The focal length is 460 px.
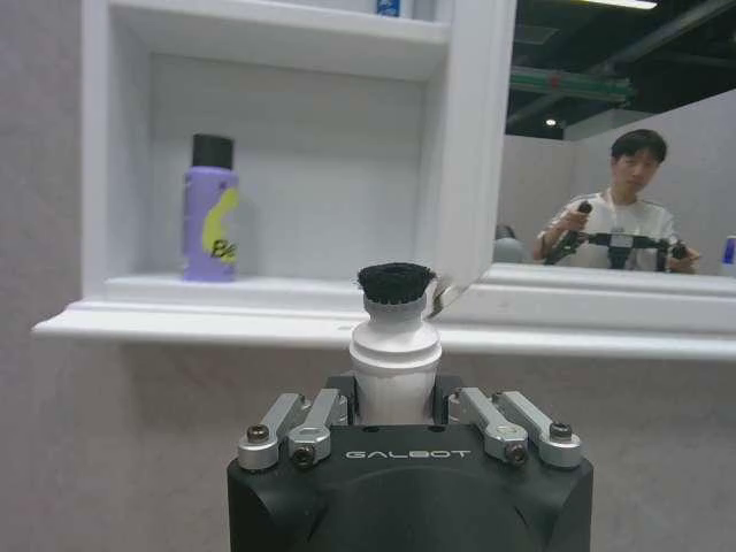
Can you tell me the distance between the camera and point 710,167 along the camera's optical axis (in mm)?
464

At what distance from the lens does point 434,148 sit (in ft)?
1.333

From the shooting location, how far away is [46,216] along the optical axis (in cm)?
44.1

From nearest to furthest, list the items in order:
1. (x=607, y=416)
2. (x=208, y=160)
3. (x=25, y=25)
(x=208, y=160)
(x=25, y=25)
(x=607, y=416)

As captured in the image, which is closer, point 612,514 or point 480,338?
point 480,338

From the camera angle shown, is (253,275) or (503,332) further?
(253,275)

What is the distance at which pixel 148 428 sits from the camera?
0.468m

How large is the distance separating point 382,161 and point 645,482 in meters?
0.486

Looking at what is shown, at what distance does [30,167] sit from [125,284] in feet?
0.661

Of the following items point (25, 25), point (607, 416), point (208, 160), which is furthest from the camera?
point (607, 416)

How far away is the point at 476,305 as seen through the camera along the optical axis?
37.5 centimetres

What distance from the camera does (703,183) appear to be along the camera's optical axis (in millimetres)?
464

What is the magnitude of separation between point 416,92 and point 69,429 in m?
0.494

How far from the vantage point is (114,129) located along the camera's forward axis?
0.350 meters

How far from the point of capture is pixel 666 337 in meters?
0.402

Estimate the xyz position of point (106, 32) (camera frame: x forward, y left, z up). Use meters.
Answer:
(0.335, 0.198, 0.185)

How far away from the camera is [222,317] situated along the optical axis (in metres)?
0.349

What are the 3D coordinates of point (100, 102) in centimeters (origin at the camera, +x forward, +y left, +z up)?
(33.5, 20.2, 13.3)

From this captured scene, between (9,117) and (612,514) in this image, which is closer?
(9,117)

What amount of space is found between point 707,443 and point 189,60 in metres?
0.717

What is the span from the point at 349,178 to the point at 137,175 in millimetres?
196

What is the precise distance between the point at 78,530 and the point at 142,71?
0.465m

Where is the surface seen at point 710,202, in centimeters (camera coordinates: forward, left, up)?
(46.6, -34.9, 8.1)
